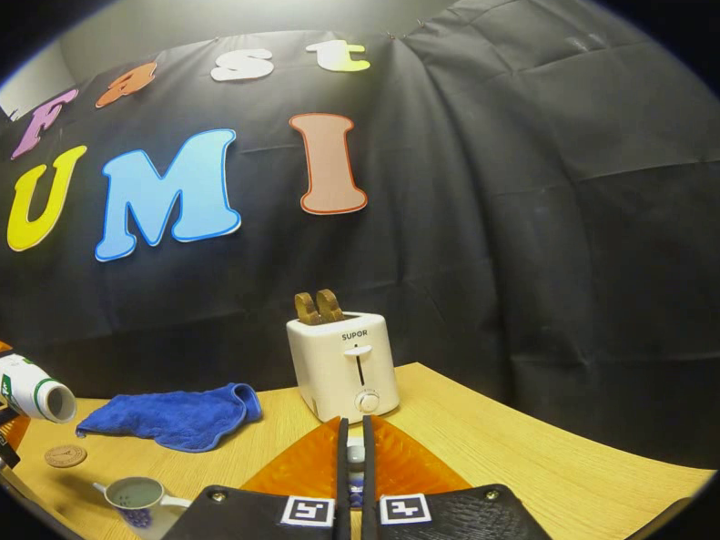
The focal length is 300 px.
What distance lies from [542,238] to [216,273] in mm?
640

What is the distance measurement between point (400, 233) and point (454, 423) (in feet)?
1.66

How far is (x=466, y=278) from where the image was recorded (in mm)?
596

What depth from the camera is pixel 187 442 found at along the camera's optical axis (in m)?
0.29

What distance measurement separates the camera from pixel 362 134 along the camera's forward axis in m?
0.72

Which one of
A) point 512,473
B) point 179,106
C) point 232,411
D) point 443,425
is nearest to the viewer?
point 512,473

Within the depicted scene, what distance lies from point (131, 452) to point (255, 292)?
16.98 inches

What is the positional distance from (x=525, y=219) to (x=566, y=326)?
0.23m

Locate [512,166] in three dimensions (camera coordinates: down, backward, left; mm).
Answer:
(-242, -501, -308)

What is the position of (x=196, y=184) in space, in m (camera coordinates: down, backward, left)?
(-0.225, -0.556, 0.359)

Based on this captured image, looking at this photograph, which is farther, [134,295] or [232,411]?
[134,295]

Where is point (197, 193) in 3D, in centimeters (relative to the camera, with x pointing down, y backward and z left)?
(-19.9, -55.5, 35.1)

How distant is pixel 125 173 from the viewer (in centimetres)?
49.6

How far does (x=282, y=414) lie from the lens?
0.43 meters

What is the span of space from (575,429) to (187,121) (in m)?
1.17

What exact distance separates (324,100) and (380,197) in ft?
1.22

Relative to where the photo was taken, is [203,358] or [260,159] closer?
[203,358]

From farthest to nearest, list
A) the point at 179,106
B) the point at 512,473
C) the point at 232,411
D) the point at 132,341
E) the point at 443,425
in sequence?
the point at 179,106, the point at 132,341, the point at 232,411, the point at 443,425, the point at 512,473

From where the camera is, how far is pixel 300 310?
0.48 metres

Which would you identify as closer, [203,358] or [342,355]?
[342,355]

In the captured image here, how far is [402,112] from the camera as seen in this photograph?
0.74m

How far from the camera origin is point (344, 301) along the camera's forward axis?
0.65 m

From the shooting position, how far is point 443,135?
2.120 feet
